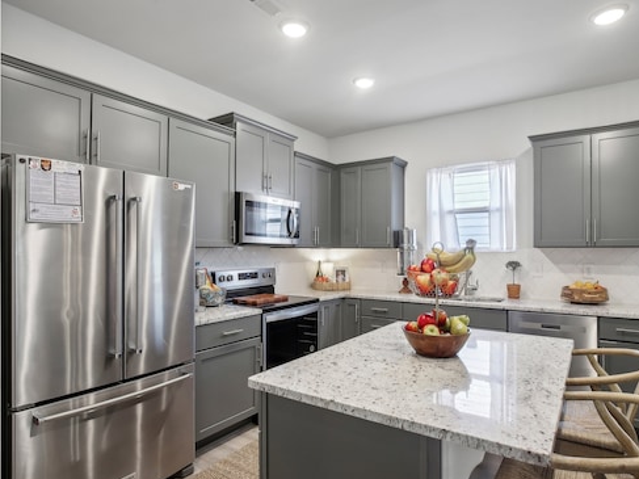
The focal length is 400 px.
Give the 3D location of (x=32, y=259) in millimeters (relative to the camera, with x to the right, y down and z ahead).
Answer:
(-1218, 84, 1751)

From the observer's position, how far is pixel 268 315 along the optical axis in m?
3.13

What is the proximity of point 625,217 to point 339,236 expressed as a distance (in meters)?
2.63

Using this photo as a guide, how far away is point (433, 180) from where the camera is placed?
4223mm

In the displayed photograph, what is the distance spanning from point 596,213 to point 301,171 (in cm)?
264

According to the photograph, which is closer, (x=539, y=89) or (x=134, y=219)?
(x=134, y=219)

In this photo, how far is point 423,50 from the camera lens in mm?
2771

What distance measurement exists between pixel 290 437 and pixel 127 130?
212 centimetres

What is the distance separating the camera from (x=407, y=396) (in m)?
1.21

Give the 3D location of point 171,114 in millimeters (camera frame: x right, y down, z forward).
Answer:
(-1028, -867, 2830)

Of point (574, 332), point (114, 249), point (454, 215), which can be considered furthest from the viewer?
point (454, 215)

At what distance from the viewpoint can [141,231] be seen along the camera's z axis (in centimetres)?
216

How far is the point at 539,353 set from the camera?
1.76 m

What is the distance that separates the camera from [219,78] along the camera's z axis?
3298mm

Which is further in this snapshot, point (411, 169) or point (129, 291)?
point (411, 169)

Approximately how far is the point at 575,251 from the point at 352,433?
3.11 m

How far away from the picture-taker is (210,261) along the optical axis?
344cm

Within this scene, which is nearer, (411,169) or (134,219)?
(134,219)

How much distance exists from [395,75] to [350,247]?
191cm

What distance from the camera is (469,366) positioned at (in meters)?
1.54

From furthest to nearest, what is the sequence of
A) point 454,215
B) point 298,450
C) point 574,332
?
1. point 454,215
2. point 574,332
3. point 298,450

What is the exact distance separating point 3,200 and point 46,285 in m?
0.41

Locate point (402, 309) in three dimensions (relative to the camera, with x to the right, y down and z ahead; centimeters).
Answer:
(78, 66, 376)
